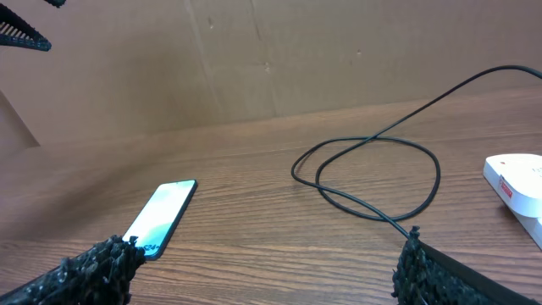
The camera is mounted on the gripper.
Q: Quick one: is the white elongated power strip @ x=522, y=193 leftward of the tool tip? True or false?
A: False
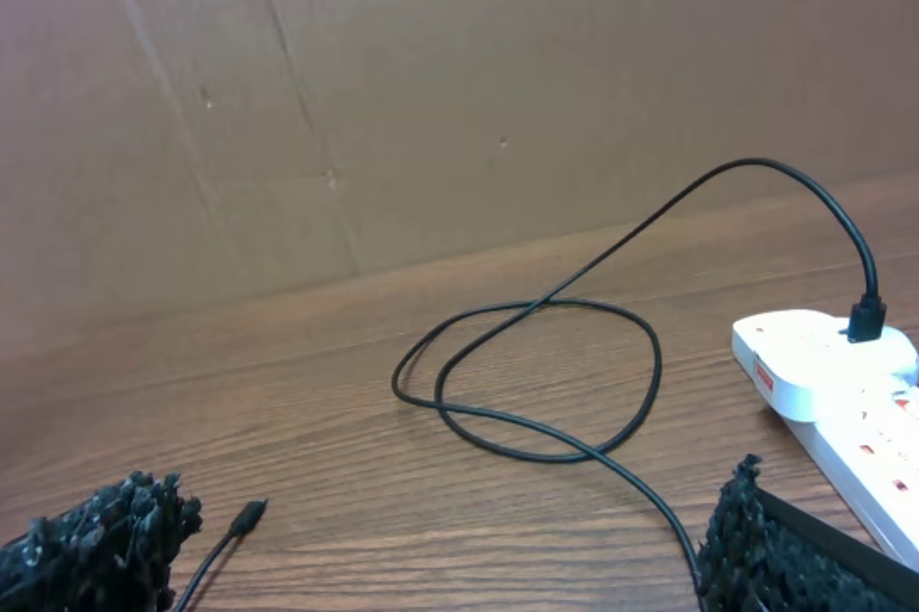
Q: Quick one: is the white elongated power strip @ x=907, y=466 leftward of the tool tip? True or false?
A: False
